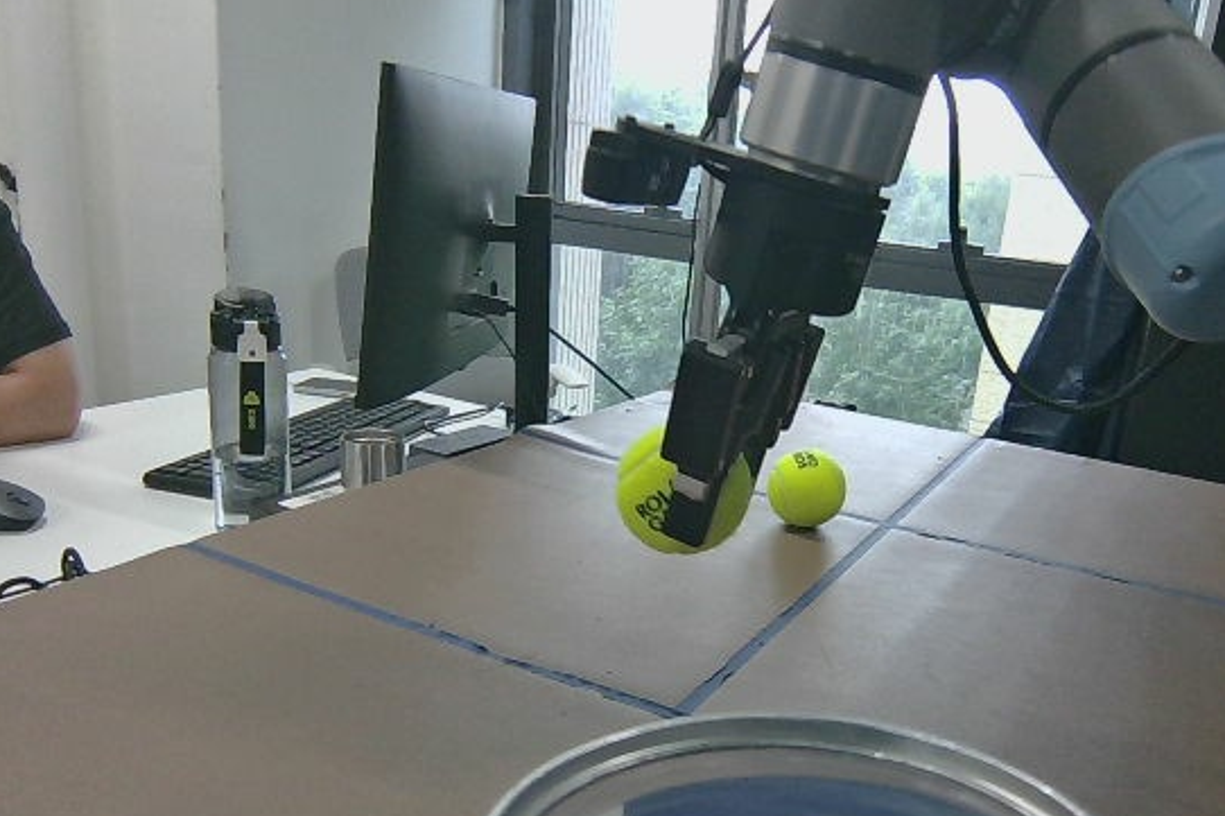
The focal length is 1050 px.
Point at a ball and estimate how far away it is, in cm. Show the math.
Position in the image: (810, 482)
Endpoints: (806, 450), (806, 527)
Size in the image = 527 − 450 = 77 px
Actual size ≈ 6.4 cm
Depth = focal length × actual size ÷ size in the image = 1050 × 6.4 ÷ 77 = 87.3 cm
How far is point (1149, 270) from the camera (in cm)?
38.7
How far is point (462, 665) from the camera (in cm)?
61.6
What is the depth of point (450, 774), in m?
0.512
